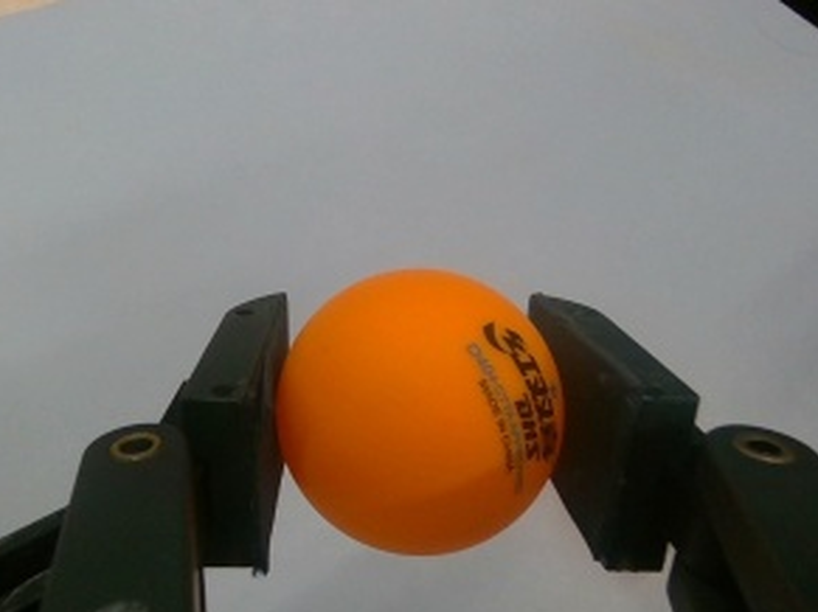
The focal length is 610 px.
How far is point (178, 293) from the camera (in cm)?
22.8
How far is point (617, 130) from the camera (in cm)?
31.8
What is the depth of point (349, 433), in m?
0.081
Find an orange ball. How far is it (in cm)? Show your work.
Position in the image: (423, 414)
Edge pixels: (276, 412), (560, 412)
Size in the image = 560 − 276 = 284 px
Real size ≈ 4.0 cm
Depth = focal length × real size / size in the image = 610 × 4.0 / 284 = 8.6 cm
